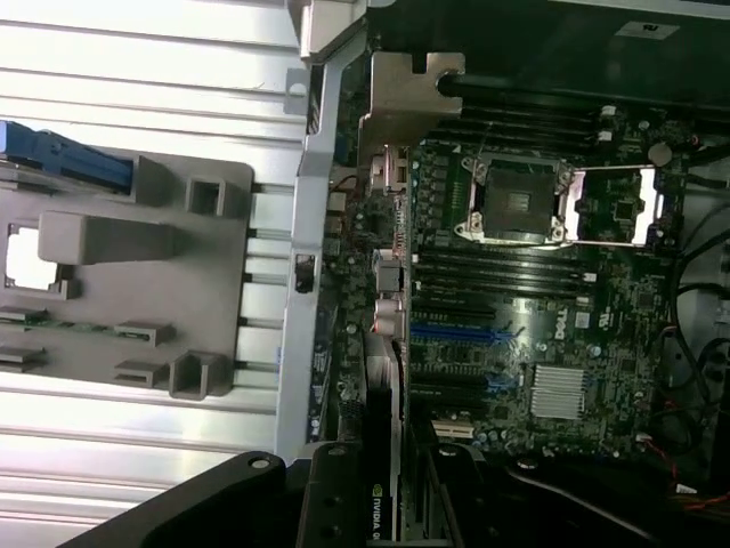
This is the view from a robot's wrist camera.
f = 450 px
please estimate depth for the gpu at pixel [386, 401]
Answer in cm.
14.0 cm or so.

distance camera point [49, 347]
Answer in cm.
It's 39.7 cm away.

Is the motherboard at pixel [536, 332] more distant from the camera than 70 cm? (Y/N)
N.

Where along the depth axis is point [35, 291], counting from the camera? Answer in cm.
Approximately 38.2 cm.

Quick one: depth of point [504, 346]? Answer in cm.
Close to 38.5 cm.

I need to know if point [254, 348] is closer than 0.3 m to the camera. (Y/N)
N.

